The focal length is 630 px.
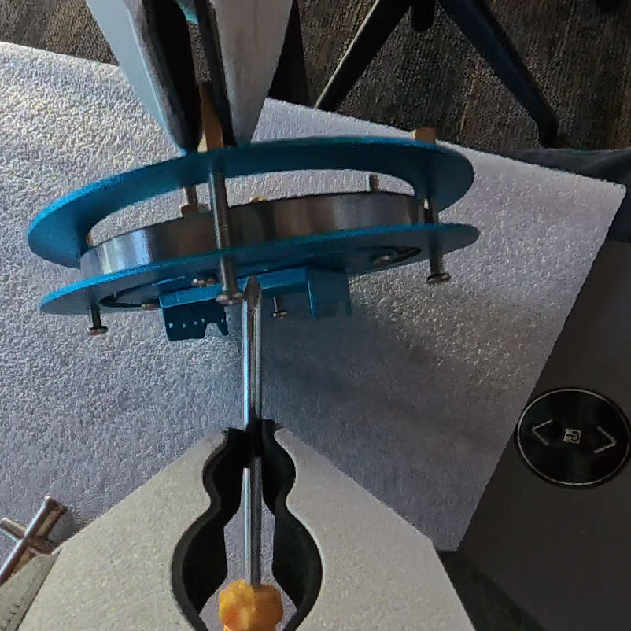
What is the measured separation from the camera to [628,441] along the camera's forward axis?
20.7 cm

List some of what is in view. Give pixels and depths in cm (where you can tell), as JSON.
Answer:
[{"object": "screw", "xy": [226, 297], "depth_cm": 13.7}, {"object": "blue round metal assembly", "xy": [367, 177]}]

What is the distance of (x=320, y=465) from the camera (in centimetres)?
11.4

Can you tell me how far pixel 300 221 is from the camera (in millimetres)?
135

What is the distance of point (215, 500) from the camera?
102mm

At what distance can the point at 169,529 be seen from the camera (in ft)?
0.306

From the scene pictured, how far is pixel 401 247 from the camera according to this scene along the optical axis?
0.518 feet
